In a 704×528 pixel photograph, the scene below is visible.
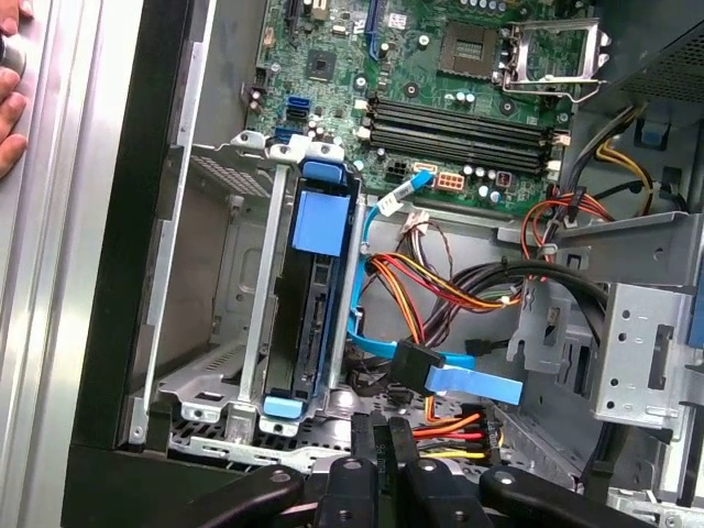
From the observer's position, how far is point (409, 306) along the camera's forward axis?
11.07 inches

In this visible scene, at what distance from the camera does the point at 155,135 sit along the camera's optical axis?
17.6 centimetres

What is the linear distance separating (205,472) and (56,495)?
0.892 feet

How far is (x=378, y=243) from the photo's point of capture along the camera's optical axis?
0.35 meters

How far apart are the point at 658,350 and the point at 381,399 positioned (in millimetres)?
173

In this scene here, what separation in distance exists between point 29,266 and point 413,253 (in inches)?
12.19

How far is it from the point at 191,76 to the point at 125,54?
0.22 meters

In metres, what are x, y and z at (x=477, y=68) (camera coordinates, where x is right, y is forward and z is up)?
(0.097, 0.332, 0.155)

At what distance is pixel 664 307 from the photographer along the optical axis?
189mm

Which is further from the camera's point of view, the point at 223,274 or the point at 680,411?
the point at 223,274

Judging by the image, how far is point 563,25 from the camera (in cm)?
32.1

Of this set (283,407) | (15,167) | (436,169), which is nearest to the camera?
(283,407)

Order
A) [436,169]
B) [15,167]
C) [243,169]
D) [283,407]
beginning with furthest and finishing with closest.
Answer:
[15,167]
[436,169]
[243,169]
[283,407]

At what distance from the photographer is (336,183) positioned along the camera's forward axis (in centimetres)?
19.8

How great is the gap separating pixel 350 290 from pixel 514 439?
0.15 metres

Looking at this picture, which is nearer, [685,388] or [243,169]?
[685,388]

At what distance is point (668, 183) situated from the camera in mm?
344

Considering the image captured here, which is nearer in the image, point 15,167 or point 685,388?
point 685,388

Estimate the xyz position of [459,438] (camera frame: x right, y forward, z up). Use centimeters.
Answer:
(4.2, 17.2, -6.7)

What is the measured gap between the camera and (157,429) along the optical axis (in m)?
0.18

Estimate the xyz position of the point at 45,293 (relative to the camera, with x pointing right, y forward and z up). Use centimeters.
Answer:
(-25.0, 35.1, -1.9)

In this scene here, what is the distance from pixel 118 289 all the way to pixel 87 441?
0.209ft

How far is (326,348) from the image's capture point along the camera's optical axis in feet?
0.66
